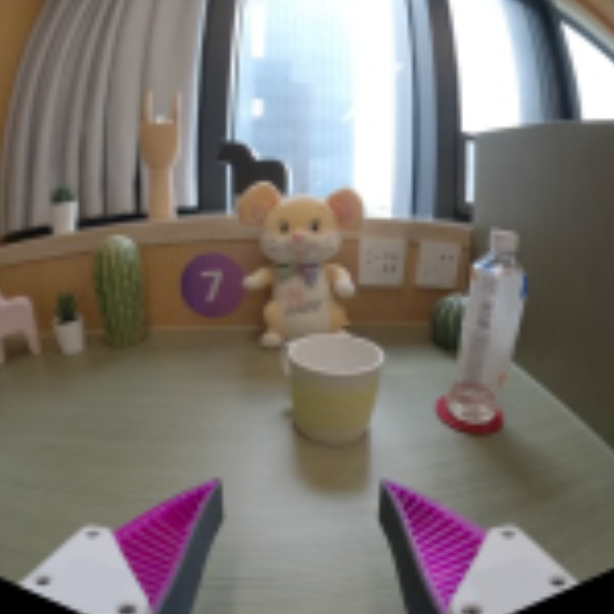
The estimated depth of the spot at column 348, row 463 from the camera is 314 mm.
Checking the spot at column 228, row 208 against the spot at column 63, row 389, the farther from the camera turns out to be the spot at column 228, row 208.
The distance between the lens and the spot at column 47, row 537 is 185 mm.
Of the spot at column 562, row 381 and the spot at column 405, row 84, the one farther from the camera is the spot at column 405, row 84.
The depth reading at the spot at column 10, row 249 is 547 mm.
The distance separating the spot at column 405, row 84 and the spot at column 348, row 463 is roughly 1363 mm.
